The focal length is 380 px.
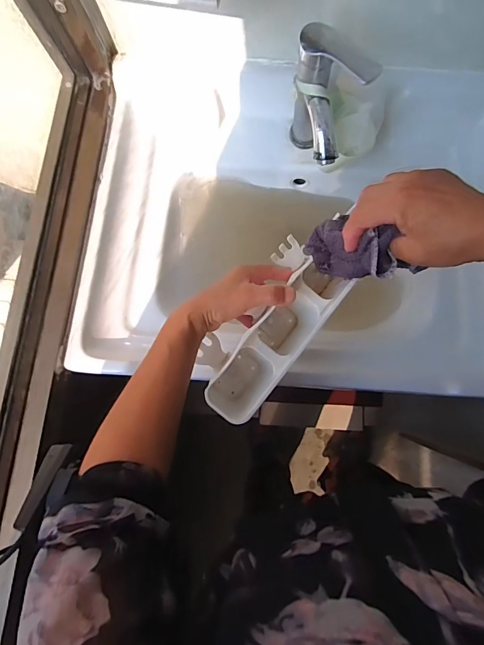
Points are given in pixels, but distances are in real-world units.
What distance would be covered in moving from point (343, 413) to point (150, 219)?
84.1cm

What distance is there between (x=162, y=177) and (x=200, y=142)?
90 millimetres

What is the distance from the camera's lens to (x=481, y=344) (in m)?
0.506

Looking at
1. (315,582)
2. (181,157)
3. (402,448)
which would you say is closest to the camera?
(315,582)

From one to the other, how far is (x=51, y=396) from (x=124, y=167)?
1.130ft

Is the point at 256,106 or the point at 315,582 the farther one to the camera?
the point at 256,106

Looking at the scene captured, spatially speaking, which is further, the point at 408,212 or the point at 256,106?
the point at 256,106

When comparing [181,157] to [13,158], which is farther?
[13,158]

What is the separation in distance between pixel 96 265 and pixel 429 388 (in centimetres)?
49.0

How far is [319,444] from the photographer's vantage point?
131.4 cm

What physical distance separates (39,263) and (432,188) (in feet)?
1.571

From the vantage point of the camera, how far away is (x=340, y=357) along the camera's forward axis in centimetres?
56.3

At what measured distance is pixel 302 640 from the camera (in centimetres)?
23.9

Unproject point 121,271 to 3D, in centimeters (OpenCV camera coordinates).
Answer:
(-17.5, -7.8, 57.6)

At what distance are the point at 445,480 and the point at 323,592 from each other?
47.65 inches

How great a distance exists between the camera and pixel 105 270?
0.564 meters

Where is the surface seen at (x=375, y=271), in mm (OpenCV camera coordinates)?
(119, -47, 330)

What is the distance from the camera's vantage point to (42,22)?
482 millimetres

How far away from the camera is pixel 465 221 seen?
25.8 centimetres

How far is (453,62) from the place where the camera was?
20.61 inches

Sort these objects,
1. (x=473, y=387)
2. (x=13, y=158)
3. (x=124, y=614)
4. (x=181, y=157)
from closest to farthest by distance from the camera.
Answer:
(x=124, y=614) < (x=473, y=387) < (x=181, y=157) < (x=13, y=158)

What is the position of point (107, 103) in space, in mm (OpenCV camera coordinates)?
(-206, -341, 585)

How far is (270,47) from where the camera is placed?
0.533m
